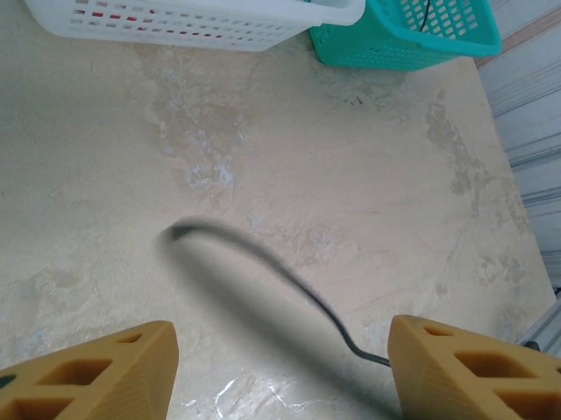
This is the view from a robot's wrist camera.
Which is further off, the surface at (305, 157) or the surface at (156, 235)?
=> the surface at (305, 157)
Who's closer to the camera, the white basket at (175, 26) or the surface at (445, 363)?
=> the surface at (445, 363)
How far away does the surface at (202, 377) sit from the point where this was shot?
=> 9.7 inches
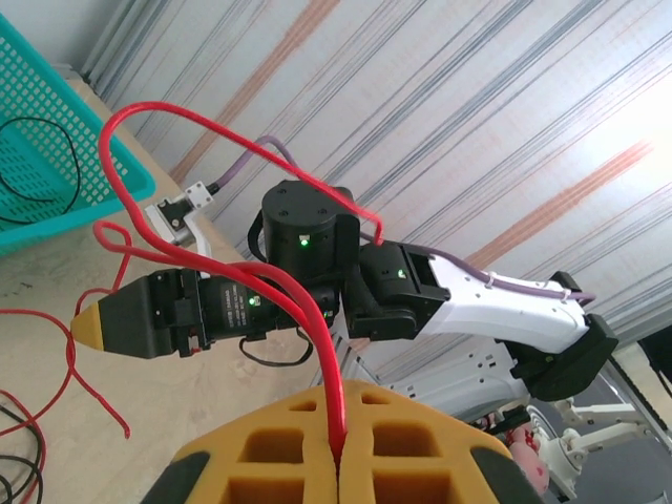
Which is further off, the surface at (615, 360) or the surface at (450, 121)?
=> the surface at (615, 360)
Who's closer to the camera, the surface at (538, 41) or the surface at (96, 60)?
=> the surface at (538, 41)
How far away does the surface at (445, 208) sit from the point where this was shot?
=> 29.6 inches
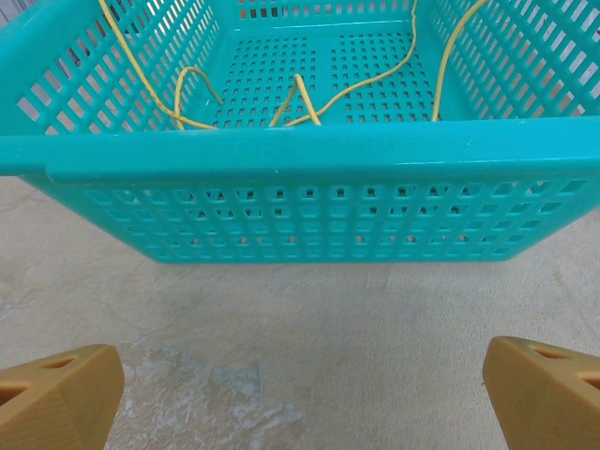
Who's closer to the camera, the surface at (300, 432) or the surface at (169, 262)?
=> the surface at (300, 432)
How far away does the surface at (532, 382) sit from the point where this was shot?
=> 3.0 inches
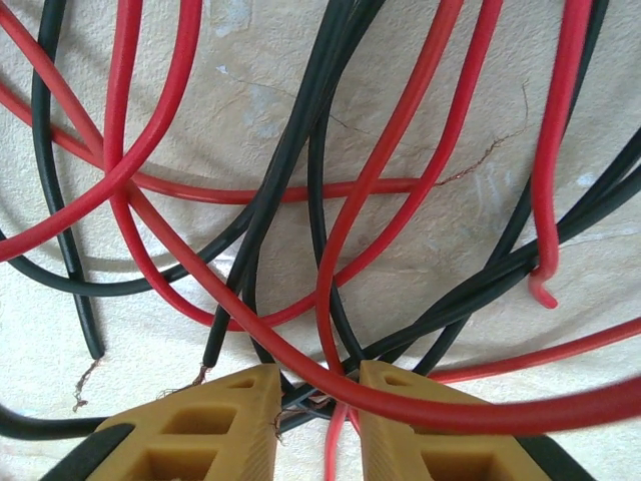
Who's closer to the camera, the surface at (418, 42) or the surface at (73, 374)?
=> the surface at (418, 42)
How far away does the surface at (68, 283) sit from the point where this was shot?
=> 3.8 inches
